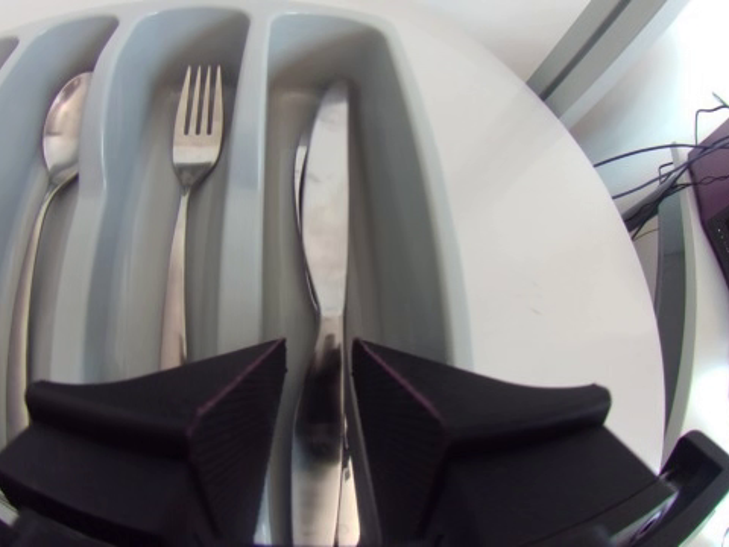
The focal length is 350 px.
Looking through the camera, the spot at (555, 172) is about 24.0 centimetres away.
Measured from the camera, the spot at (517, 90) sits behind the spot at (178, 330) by 15.7 centimetres.
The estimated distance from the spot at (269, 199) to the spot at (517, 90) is 26.6 centimetres.
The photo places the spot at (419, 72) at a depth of 23.0 centimetres.
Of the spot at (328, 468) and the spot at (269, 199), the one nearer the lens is the spot at (328, 468).
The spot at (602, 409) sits 4.2 centimetres from the camera.
